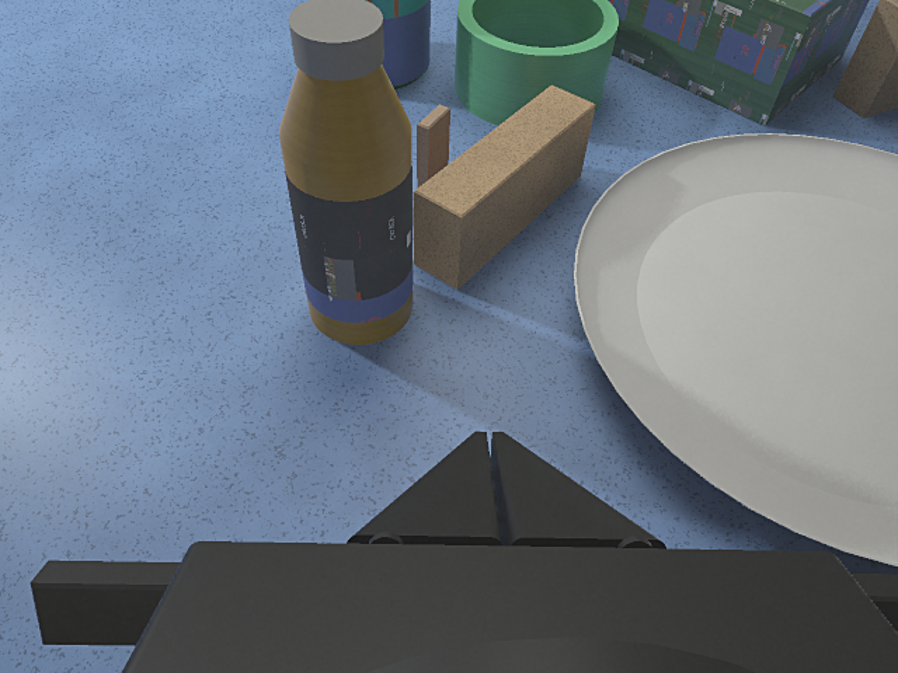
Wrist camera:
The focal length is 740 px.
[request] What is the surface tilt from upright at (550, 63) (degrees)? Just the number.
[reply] 0
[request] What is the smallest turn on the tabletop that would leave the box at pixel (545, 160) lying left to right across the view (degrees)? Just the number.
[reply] 52
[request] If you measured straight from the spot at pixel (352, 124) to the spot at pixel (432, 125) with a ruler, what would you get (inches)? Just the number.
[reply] 4.2
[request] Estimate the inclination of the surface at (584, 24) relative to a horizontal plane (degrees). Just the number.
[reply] 90
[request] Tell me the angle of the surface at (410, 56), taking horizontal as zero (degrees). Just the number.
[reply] 90
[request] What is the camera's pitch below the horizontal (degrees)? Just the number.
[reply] 51
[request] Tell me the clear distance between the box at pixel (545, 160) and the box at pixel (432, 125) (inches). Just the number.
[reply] 0.7
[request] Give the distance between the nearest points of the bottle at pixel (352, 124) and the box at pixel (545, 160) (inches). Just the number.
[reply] 0.4
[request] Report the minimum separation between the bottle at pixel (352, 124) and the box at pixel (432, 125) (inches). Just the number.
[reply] 1.8
